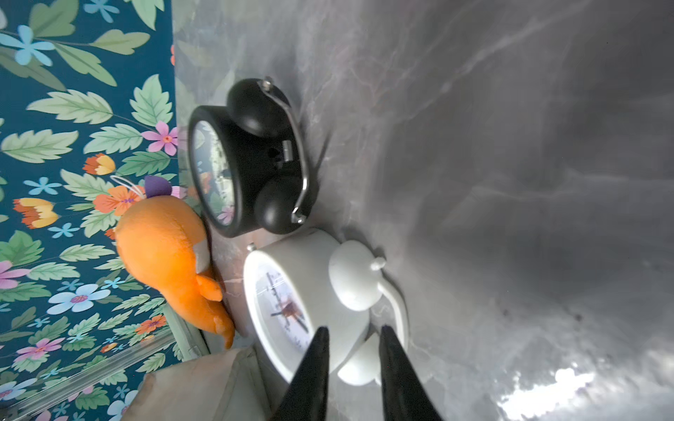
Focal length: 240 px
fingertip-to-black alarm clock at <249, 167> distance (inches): 3.6
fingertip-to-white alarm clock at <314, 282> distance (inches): 1.3
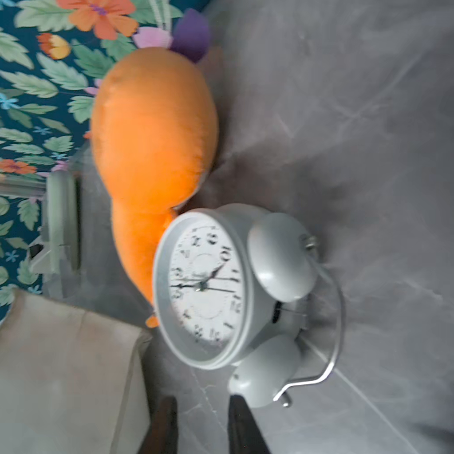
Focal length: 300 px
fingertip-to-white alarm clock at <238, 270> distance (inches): 3.4
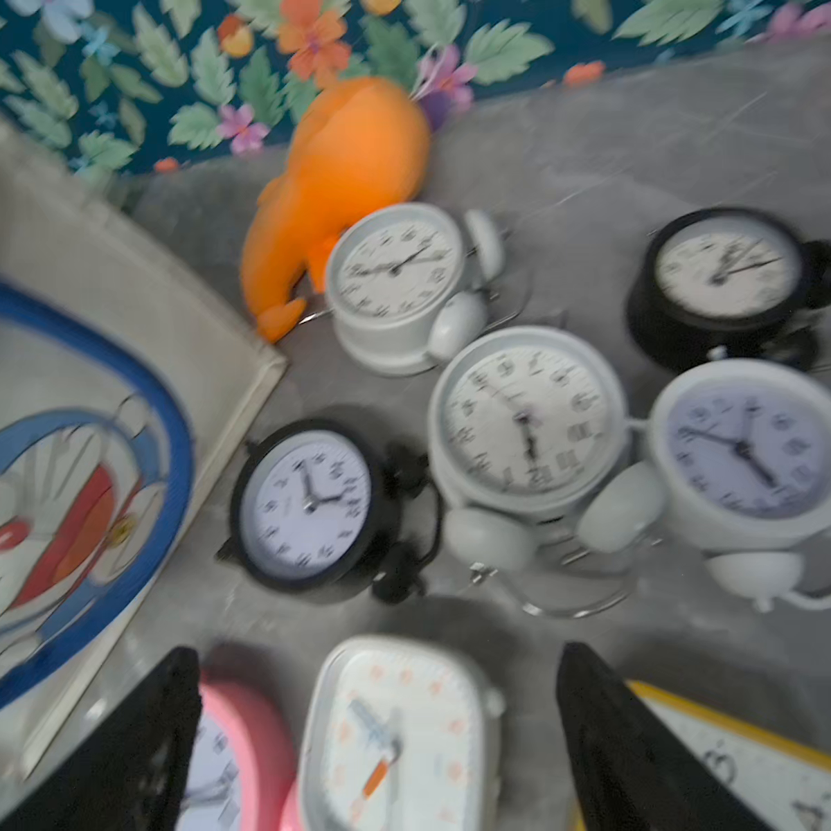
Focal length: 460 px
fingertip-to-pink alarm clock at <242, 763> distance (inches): 7.8
